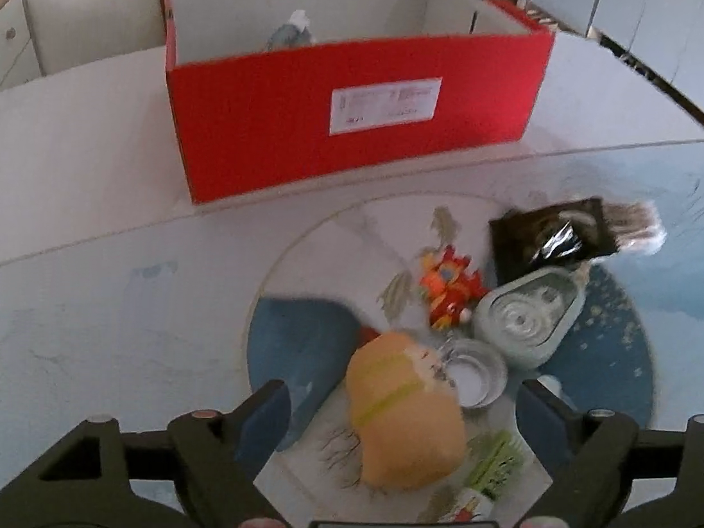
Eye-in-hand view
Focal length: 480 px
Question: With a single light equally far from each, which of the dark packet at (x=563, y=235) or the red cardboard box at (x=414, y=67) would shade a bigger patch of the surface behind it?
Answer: the red cardboard box

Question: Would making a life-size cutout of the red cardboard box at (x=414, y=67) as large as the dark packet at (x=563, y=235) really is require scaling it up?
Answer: no

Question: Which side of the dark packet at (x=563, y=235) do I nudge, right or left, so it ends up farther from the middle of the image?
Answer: left

